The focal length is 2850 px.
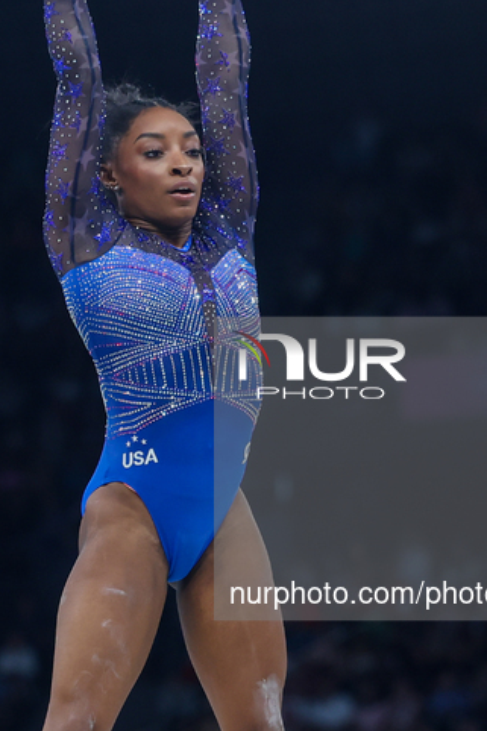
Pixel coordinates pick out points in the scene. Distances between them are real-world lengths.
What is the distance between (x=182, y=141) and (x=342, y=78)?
1285 centimetres

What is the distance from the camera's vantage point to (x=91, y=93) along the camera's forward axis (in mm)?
7441

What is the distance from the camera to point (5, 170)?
2058cm

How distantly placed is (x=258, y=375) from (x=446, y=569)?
7.99m

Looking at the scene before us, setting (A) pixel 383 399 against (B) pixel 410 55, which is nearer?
(A) pixel 383 399

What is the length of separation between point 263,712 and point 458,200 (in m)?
12.7

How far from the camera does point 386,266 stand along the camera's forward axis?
755 inches

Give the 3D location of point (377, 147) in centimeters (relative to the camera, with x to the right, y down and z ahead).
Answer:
(96, -157, 2066)

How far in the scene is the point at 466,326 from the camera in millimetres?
16076

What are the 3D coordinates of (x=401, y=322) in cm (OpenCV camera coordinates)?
(75, -21, 1358)

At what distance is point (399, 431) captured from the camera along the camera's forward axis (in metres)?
14.6

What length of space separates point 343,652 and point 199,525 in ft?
33.9

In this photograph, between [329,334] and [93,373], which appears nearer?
[329,334]

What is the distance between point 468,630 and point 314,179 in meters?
4.29

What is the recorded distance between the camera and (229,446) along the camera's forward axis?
7521mm

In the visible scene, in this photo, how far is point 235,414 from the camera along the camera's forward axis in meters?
7.57

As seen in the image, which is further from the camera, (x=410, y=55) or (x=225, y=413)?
(x=410, y=55)

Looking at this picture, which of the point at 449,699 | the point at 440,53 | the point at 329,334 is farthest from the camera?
the point at 440,53

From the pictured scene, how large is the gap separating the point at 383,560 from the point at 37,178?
6.30 m

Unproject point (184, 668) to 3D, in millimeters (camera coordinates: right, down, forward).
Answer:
(-375, 1916, 17987)

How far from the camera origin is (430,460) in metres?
13.7

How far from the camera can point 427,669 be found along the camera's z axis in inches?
678

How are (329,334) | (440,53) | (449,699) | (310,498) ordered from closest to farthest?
(329,334)
(310,498)
(449,699)
(440,53)
